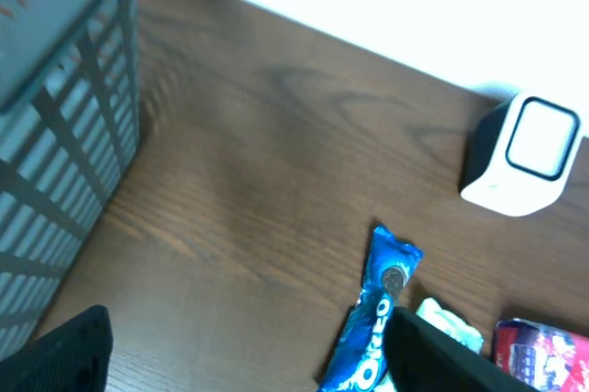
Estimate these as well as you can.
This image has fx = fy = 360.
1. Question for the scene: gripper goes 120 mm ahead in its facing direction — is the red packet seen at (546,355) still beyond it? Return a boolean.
True
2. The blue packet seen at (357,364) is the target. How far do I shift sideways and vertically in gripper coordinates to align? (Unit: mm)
right by 105; down by 214
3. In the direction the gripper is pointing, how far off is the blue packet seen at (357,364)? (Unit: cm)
16
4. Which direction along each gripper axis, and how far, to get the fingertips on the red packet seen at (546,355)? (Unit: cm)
right by 29; down by 21; forward by 17
